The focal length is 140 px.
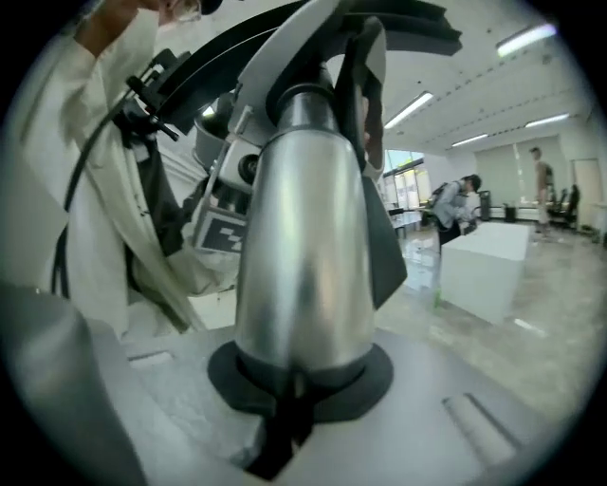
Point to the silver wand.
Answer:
(304, 237)

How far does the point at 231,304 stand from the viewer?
214.9 centimetres
